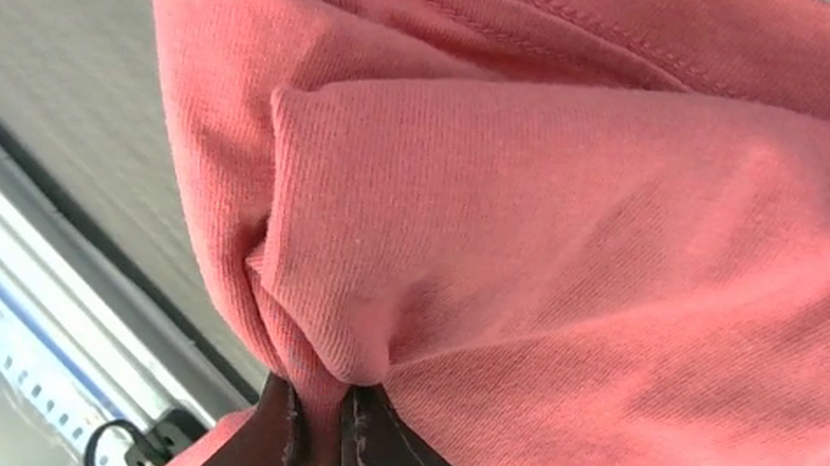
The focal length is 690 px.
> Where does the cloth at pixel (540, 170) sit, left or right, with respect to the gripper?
right
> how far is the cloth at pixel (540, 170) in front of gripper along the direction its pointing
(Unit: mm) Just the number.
10
